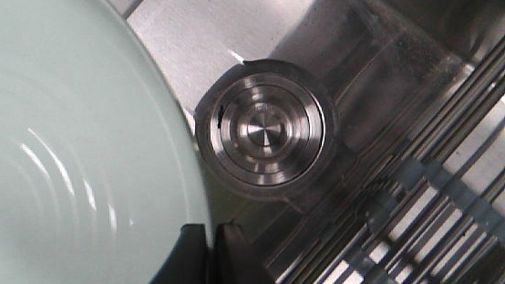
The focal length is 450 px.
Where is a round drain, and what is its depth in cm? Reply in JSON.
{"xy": [264, 120], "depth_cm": 43.7}
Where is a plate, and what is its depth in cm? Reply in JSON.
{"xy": [62, 185], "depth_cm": 14.9}
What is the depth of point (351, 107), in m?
0.421
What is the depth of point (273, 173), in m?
0.428
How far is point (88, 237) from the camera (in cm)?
14.8
